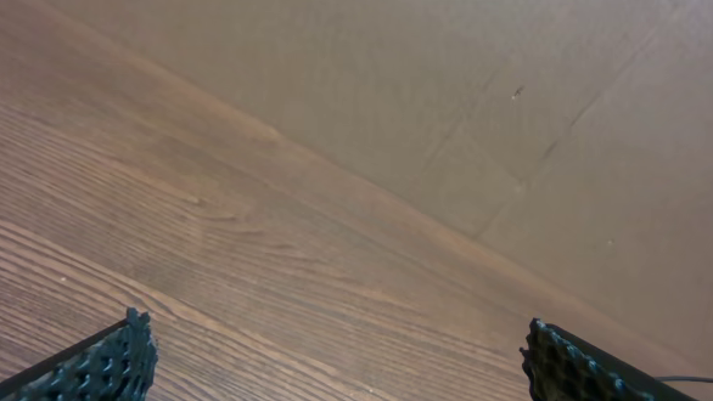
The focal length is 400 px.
How far from point (533, 148) is point (93, 39), in centimeters?
The direct distance between point (93, 39) and point (533, 148) works out to 66.0 cm.

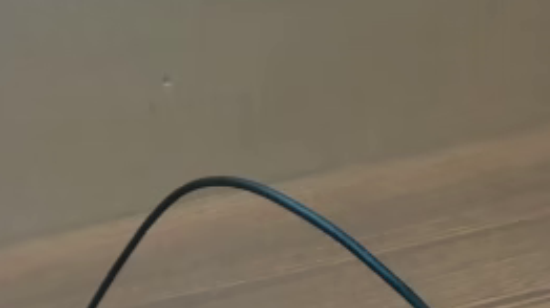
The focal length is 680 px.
How far from point (185, 265) is point (326, 24), in centimeters?
The direct distance between point (326, 24) and point (185, 265) works out to 24.7 cm.

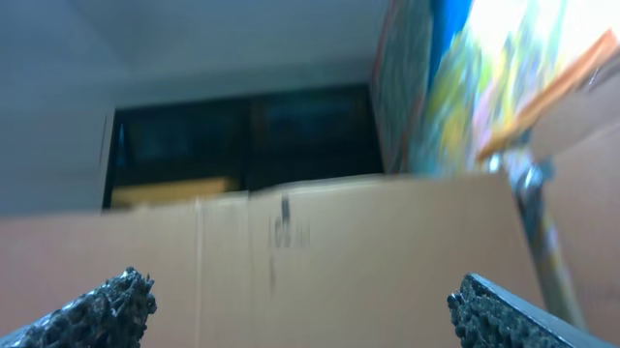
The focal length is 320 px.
How far from point (277, 260) is point (436, 21), in centimeters?
The direct distance between point (436, 21) and point (277, 260) works out to 116.2 cm.

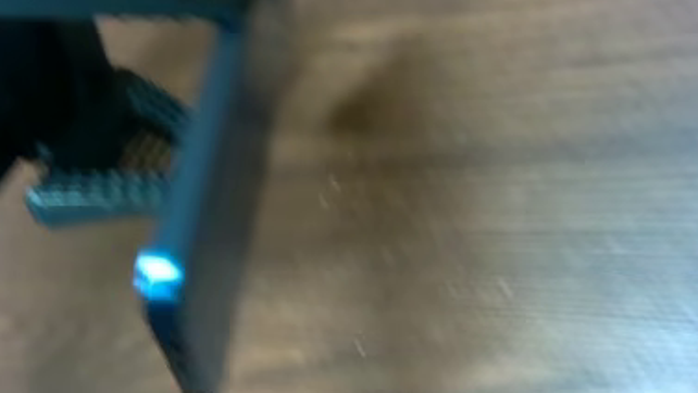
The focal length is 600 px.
How far from point (278, 353) is point (130, 39), in centimeters?
The direct distance between point (130, 39) and point (278, 353) works out to 25.2 cm.

